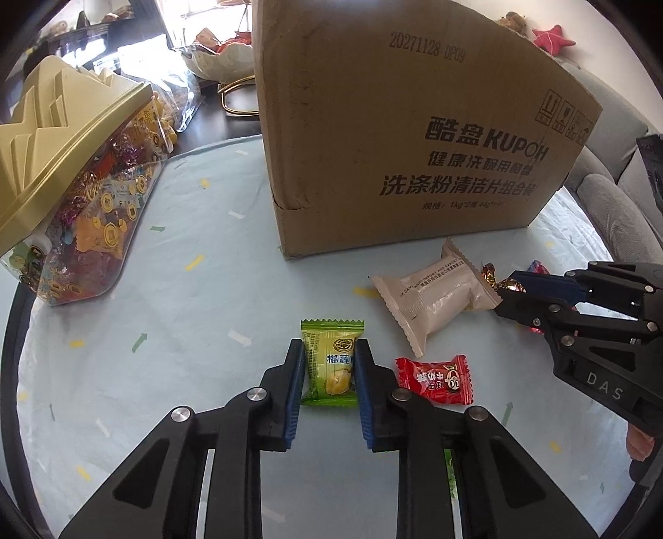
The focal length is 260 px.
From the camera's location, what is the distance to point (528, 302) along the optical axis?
0.11 metres

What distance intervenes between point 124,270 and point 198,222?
7.1 cm

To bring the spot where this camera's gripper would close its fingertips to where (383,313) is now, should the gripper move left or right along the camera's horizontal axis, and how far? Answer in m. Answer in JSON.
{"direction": "right", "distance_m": 0.031}

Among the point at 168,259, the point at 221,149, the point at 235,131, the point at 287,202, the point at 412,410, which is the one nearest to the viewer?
the point at 412,410

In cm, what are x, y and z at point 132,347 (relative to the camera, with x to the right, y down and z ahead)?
(-12.1, 4.1, 11.9)

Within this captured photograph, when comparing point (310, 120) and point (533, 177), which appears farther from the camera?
point (533, 177)

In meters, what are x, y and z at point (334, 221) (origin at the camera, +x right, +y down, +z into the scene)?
(0.003, -0.032, 0.132)

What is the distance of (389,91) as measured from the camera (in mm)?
72

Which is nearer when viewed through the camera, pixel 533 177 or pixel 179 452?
pixel 179 452

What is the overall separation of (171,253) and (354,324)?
5.31 inches

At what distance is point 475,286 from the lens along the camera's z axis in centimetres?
12.2

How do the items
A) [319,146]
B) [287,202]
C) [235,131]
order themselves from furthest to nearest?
[235,131] → [287,202] → [319,146]

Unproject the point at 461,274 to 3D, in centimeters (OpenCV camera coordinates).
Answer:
(7.1, -0.4, 12.3)

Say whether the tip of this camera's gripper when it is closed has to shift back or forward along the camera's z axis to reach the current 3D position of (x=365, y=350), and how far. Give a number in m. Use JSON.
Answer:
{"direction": "back", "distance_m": 0.021}

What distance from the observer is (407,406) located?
0.237 ft

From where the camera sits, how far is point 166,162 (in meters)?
0.22

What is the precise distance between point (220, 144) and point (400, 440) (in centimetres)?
30.3

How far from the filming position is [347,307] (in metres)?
0.14

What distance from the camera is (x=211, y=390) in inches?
4.45

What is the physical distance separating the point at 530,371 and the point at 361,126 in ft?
0.56

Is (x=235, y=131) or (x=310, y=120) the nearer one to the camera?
(x=310, y=120)

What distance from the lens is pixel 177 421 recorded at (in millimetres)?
61

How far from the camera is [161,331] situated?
5.00 inches

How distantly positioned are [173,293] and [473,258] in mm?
207

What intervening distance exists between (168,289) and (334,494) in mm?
152

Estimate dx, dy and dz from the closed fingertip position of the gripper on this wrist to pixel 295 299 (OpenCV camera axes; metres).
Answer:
(-0.018, -0.025, 0.012)

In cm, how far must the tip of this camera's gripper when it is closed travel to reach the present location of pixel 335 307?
2.3
